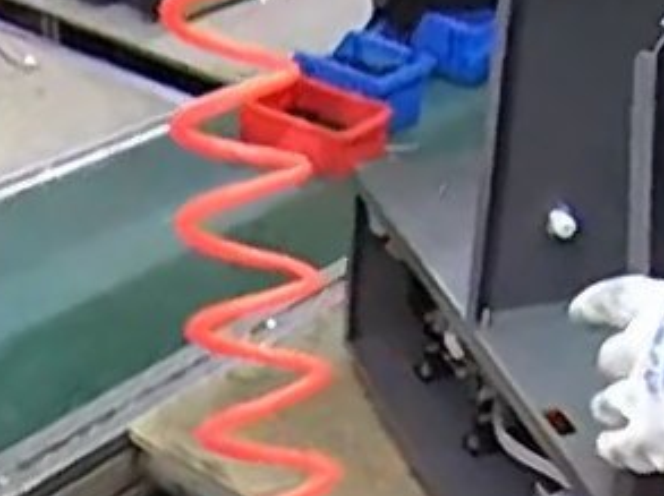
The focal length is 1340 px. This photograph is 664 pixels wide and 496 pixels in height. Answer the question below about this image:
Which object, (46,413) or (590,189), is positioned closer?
(590,189)

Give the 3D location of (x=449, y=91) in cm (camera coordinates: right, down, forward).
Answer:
(14.4, -19.0, 163.8)

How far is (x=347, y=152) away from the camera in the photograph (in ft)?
4.418

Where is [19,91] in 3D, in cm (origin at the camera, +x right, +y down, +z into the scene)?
(-32.1, -16.1, 143.9)

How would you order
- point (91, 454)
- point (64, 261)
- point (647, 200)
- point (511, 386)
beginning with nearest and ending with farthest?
point (647, 200) < point (511, 386) < point (91, 454) < point (64, 261)

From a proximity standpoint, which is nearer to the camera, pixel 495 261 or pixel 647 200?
pixel 647 200

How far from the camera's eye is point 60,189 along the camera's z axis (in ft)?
4.379

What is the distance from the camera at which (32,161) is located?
1329mm

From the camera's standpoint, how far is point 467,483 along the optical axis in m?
0.919

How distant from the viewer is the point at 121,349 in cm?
108.7

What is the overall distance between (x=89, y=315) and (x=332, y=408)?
0.720 ft

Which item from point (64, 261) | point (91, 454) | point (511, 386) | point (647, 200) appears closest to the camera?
point (647, 200)

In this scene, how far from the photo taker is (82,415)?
1.025 meters

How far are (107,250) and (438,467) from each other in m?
0.465

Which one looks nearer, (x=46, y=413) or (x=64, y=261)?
(x=46, y=413)

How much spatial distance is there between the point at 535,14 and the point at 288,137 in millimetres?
604

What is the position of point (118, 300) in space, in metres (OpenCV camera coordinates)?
(-0.175, 0.044, 1.129)

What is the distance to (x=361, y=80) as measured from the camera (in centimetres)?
144.2

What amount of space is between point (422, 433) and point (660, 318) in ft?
1.447

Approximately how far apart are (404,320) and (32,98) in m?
0.562

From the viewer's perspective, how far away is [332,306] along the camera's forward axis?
1.112 m

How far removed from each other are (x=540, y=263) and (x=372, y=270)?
264mm

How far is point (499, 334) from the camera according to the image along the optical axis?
808mm
